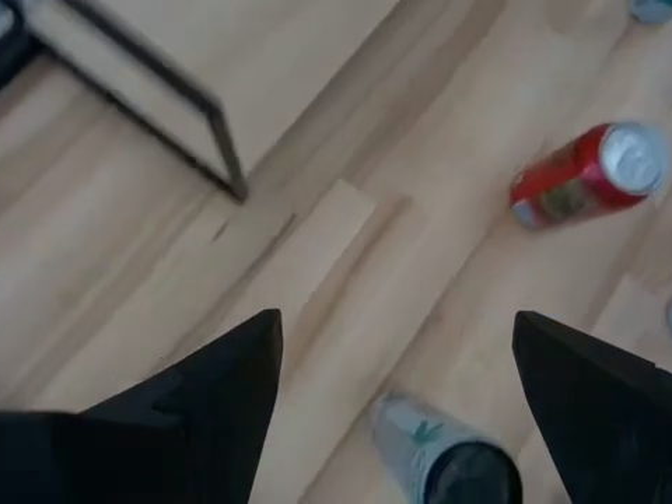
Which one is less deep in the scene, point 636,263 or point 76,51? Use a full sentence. Of point 76,51 and point 636,263, the one nearer the lens is point 76,51.
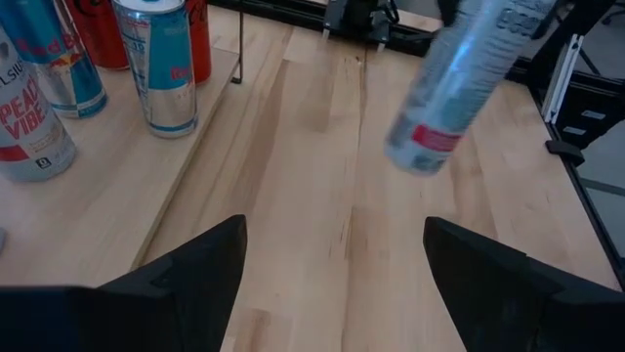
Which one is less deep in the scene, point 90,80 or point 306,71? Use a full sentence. Of point 306,71 and point 90,80, the one nearer the lens is point 90,80.
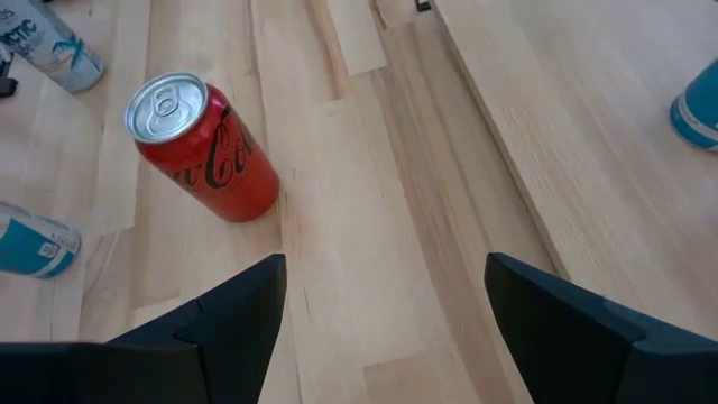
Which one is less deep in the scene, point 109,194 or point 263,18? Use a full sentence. Of point 263,18 and point 109,194, the one nearer the lens is point 109,194.
